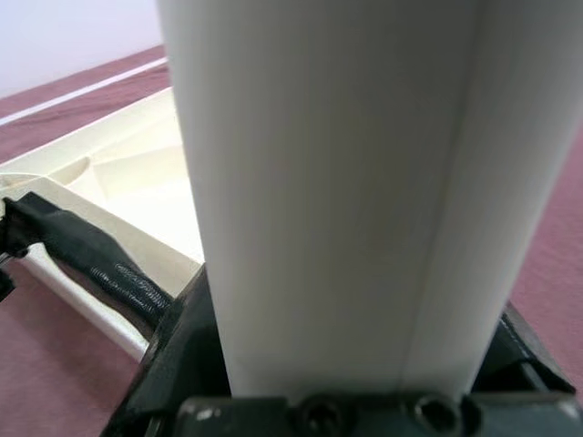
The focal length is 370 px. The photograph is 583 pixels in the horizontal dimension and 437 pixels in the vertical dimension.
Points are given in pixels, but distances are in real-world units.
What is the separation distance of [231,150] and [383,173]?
0.020 meters

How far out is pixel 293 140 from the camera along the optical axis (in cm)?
4.5

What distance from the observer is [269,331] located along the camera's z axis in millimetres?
63

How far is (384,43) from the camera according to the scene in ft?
0.129

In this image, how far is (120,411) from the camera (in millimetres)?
61

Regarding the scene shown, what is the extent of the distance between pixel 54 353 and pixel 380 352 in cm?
21.0

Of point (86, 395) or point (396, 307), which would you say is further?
point (86, 395)

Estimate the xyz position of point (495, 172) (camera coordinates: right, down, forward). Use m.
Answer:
(0.026, -0.005, 0.046)

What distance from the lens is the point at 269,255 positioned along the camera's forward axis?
0.055 metres

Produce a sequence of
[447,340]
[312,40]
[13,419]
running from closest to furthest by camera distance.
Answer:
[312,40] < [447,340] < [13,419]

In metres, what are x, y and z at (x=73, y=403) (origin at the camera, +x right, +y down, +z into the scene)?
(-0.108, 0.094, 0.180)

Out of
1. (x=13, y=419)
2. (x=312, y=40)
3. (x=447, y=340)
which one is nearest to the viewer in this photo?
(x=312, y=40)

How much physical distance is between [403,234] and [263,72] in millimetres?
27

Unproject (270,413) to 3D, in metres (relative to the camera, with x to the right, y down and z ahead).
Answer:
(-0.003, 0.031, 0.056)

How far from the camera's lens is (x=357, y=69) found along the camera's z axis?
41mm

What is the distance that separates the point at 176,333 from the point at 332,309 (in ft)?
0.097

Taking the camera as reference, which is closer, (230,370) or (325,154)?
(325,154)

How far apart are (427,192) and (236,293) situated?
35 millimetres

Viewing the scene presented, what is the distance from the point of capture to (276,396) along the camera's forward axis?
2.55 inches

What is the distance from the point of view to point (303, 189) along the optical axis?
0.158 feet

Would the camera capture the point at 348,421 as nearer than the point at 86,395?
Yes

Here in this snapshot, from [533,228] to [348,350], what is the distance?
3.5 centimetres

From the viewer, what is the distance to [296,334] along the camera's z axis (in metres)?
0.062
